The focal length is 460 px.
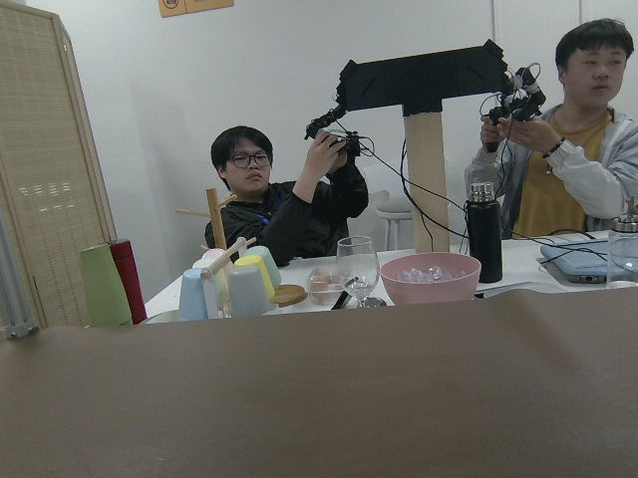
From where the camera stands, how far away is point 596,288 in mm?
946

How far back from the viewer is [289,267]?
139.6 cm

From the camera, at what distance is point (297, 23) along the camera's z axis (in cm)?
241.5

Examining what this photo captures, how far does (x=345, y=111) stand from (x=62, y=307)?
1.228 meters

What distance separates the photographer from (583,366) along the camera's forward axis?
1.650 feet

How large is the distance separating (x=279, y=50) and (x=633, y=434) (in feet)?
7.936

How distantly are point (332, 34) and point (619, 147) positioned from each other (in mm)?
1553

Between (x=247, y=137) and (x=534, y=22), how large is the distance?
5.685ft

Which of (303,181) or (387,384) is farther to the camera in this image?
(303,181)

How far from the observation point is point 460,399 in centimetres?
47.7

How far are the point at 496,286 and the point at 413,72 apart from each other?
582 mm

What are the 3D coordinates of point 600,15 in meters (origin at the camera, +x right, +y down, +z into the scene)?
(1.392, -1.123, 2.281)

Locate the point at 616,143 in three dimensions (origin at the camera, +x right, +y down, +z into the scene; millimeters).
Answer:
(889, -294, 1384)

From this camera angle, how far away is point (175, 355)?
2.174 feet

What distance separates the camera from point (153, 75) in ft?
8.265

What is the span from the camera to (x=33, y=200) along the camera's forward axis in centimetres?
158.0

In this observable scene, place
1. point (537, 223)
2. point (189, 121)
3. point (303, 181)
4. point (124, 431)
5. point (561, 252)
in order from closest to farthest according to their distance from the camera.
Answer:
point (124, 431)
point (561, 252)
point (303, 181)
point (537, 223)
point (189, 121)

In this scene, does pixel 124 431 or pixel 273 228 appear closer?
pixel 124 431

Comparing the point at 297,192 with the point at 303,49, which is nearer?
the point at 297,192

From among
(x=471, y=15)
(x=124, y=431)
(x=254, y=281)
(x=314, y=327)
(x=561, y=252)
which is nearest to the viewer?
(x=124, y=431)

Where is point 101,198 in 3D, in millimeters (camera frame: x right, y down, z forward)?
(-896, -177, 1901)

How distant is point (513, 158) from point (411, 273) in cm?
88.4

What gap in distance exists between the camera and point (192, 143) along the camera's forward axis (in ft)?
8.519
